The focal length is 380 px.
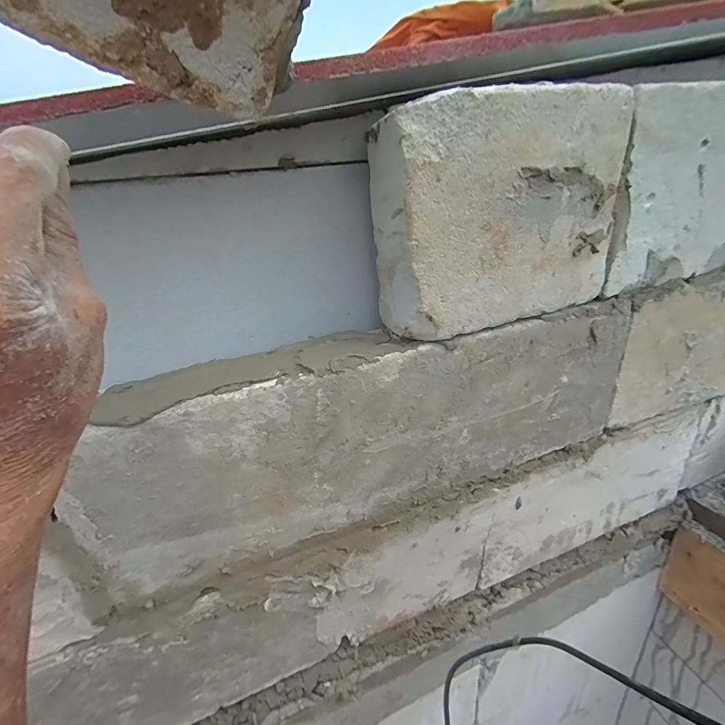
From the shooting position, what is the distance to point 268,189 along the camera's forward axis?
359 millimetres

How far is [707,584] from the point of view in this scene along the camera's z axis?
702 mm

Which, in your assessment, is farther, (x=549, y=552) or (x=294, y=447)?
(x=549, y=552)

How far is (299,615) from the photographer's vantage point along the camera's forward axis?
0.446 m

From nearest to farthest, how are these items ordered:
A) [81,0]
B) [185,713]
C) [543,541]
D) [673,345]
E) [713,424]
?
1. [81,0]
2. [185,713]
3. [673,345]
4. [543,541]
5. [713,424]

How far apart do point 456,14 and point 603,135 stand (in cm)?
34.2

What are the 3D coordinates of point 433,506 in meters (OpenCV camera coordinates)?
(0.085, 0.172, 0.456)

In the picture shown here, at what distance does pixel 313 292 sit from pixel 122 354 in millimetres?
192

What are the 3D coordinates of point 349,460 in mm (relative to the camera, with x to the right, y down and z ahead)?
(-13, 98, 380)

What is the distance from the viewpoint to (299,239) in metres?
0.388

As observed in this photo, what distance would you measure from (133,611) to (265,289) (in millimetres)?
328

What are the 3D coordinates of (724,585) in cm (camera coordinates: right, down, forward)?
(63.9, 39.3, 67.5)

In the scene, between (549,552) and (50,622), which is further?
(549,552)

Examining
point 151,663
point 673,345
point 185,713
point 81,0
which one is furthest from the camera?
point 673,345

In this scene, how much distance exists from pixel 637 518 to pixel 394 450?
548 mm

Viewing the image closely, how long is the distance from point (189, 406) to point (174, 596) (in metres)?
0.204

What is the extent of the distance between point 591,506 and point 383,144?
1.979 ft

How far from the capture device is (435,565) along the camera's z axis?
0.512m

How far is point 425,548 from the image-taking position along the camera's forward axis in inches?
19.11

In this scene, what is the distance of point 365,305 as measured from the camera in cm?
43.9

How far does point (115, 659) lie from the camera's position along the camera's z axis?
37.0 centimetres

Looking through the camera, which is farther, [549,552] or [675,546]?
[675,546]

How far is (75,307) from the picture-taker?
0.139m
